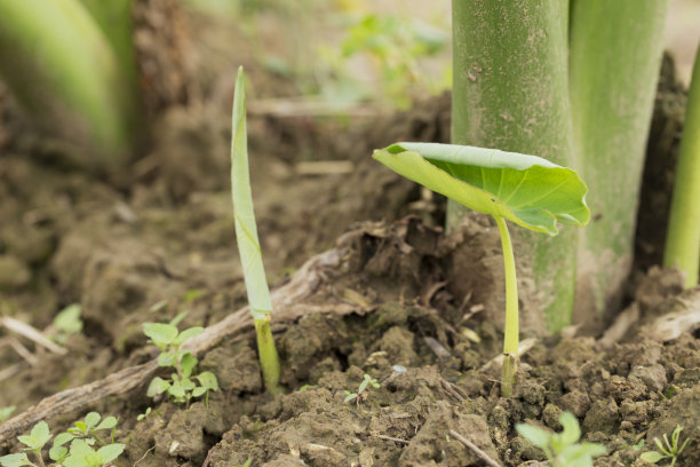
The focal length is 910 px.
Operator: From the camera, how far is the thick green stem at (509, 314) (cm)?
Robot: 39.7 centimetres
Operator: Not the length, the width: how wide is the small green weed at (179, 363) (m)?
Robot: 0.026 metres
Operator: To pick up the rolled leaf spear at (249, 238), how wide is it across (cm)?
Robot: 0.9 centimetres
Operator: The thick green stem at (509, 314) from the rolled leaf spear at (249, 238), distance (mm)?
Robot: 122 millimetres
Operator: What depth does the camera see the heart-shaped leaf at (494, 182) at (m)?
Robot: 0.378 metres
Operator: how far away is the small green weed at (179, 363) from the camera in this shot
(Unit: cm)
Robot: 42.9 centimetres
